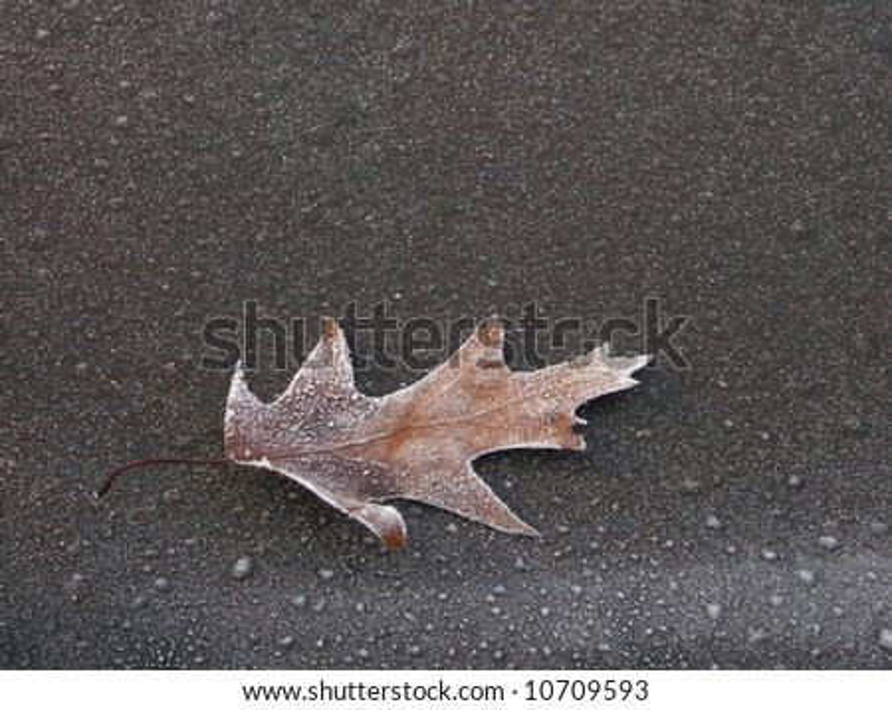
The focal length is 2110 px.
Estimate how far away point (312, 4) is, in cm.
67.1
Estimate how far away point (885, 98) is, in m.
0.667
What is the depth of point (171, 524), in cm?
62.2
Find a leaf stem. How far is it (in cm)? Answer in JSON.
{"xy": [157, 463], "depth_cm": 62.5}
